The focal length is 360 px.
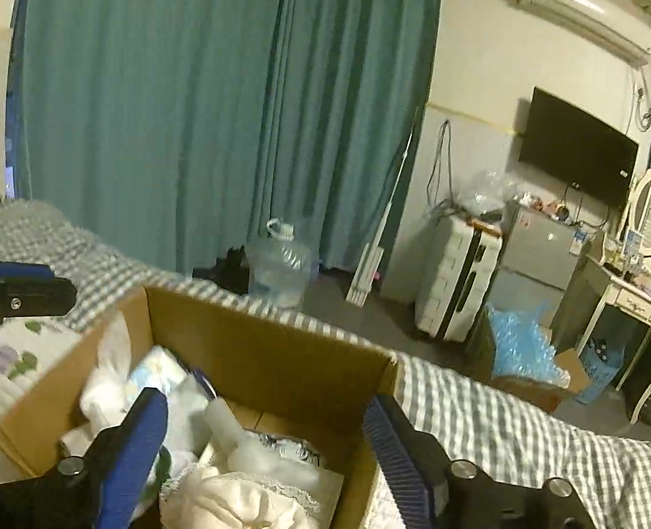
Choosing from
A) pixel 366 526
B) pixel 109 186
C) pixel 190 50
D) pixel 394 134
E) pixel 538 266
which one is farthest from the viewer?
pixel 394 134

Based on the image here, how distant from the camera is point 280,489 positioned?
18.3 centimetres

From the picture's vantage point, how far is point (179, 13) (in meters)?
1.122

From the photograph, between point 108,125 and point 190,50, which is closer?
point 108,125

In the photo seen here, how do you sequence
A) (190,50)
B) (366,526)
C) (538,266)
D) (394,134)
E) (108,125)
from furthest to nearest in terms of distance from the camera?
(394,134)
(538,266)
(190,50)
(108,125)
(366,526)

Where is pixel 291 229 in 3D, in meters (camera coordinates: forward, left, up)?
(1.601, 0.150, 0.158)

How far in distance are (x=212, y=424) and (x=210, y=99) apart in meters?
1.650

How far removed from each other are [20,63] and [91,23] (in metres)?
0.327

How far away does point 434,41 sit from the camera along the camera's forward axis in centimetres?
168.7

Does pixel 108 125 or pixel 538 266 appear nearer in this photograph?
pixel 108 125

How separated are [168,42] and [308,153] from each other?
1128 millimetres

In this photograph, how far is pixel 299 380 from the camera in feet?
0.949

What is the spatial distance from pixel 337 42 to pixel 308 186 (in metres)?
0.931

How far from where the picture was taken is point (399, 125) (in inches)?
77.41

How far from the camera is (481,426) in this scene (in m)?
0.368

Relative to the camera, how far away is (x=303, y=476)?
19.9 centimetres

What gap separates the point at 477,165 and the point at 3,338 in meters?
2.051

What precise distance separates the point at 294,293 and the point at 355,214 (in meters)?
0.764

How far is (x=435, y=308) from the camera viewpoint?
1703mm

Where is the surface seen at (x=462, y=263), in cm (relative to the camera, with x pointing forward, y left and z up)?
(158.6, -63.3, 1.7)

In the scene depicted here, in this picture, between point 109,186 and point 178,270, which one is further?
point 178,270

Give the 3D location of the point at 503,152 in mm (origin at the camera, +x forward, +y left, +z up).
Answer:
(1745, -986, 622)

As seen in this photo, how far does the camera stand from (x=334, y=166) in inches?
83.97
